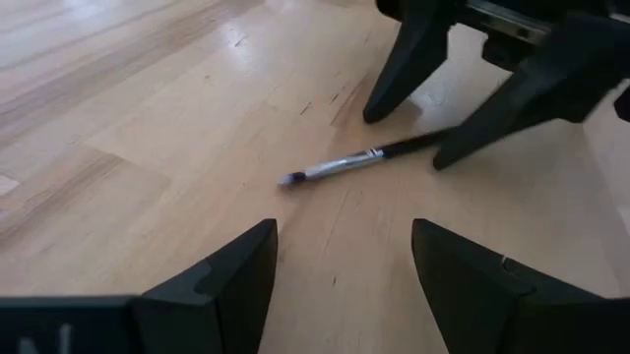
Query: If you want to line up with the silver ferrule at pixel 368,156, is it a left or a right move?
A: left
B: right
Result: B
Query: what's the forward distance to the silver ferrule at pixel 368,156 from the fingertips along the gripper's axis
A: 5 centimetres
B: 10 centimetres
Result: A
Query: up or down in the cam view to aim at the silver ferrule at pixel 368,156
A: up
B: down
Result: A
